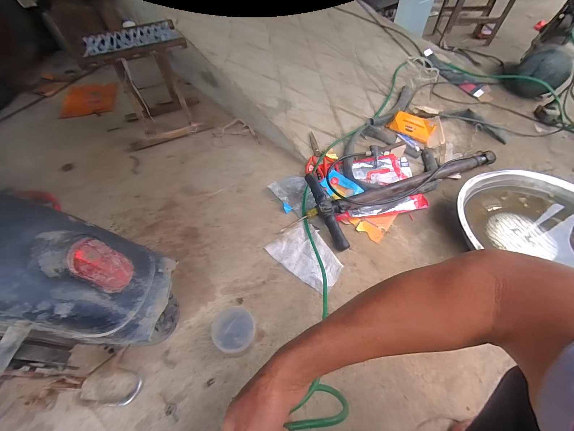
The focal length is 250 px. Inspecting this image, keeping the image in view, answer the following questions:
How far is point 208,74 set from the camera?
1.038 m

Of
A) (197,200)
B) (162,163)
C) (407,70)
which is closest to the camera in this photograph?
(197,200)

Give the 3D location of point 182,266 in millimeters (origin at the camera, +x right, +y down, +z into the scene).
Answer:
(-266, 131, 635)

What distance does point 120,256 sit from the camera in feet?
0.796

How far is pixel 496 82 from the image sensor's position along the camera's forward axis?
1194mm

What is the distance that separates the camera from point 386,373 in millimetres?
506

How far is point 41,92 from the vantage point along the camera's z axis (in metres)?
1.267

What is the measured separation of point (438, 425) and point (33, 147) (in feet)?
4.857

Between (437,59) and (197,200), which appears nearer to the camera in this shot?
(197,200)

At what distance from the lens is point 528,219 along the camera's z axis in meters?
0.683

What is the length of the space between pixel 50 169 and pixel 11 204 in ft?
2.686

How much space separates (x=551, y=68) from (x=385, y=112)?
690 millimetres

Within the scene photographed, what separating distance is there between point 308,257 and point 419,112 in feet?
2.410

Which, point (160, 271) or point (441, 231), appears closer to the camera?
point (160, 271)

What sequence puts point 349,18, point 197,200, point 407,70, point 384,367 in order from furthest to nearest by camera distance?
1. point 349,18
2. point 407,70
3. point 197,200
4. point 384,367

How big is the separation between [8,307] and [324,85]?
3.641 ft

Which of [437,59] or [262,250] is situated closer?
[262,250]

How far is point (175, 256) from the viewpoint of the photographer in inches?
26.05

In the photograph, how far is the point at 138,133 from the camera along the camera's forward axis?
1.040 m

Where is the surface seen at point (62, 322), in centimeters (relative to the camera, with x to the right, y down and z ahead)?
(-20.2, 9.7, 22.4)

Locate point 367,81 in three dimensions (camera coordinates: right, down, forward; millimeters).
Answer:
(354, -593, 1099)

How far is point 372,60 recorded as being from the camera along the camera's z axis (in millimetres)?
1195

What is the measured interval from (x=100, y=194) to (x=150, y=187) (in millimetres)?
157
